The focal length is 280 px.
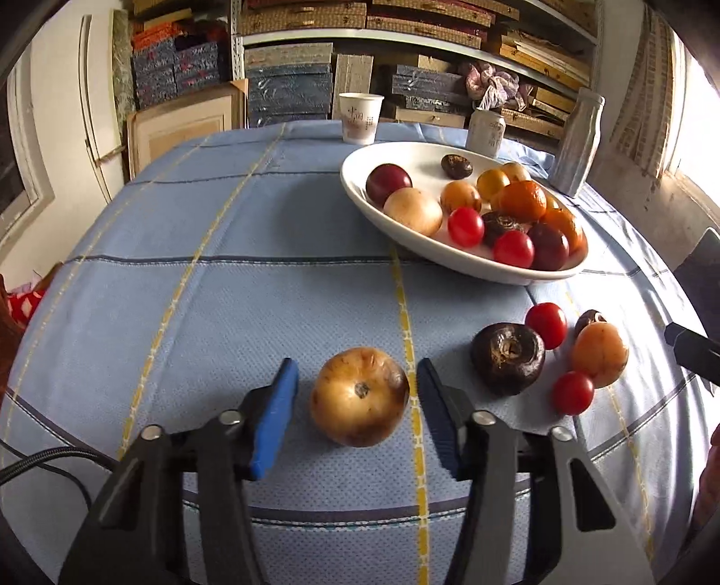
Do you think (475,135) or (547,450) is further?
(475,135)

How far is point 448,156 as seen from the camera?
0.982ft

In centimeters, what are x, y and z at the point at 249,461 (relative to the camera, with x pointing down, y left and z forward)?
(4.4, 2.8, 6.0)

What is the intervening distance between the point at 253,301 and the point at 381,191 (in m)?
0.135

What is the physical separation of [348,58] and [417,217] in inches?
47.65

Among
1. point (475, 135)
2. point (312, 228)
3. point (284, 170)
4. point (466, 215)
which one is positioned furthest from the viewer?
point (475, 135)

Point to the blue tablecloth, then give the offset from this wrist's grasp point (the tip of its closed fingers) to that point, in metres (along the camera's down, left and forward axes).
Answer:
(224,293), offset (-0.037, 0.089, 0.042)

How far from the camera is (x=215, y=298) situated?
16.9 cm

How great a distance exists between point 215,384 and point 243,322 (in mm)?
43

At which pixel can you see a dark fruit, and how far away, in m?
[507,357], 0.128 m

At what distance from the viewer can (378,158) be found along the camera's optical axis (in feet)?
0.924

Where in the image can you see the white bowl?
(360, 189)

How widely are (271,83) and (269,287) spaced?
1.240 m

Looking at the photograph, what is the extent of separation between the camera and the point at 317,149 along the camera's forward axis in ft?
1.235

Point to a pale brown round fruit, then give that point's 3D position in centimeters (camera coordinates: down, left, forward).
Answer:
(358, 396), at (3.9, -0.1, 10.5)

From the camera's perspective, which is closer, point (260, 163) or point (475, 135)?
point (260, 163)

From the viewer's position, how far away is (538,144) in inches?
41.56

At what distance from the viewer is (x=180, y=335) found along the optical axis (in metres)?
0.147

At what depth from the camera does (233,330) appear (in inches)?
6.06

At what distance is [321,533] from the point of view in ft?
0.280

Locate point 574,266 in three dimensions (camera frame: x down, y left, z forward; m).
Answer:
(-0.025, -0.179, 0.173)
